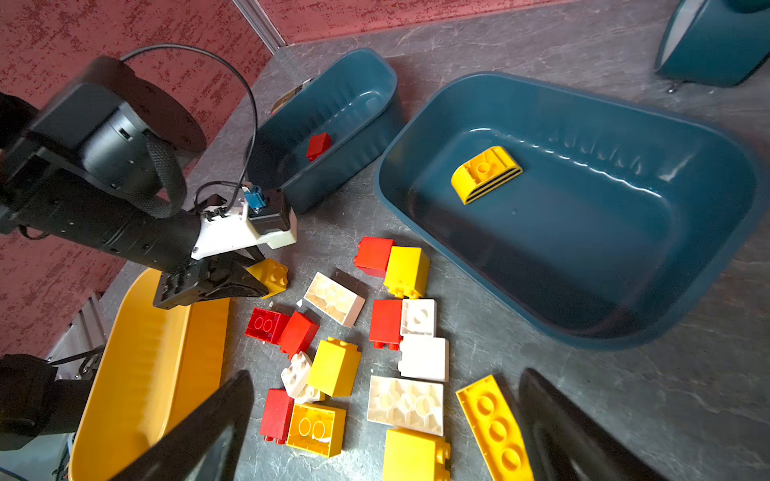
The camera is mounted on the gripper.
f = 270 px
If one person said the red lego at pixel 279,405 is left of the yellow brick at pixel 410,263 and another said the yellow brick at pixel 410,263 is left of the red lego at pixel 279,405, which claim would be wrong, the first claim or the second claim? the second claim
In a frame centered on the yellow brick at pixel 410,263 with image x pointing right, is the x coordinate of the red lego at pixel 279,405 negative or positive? negative
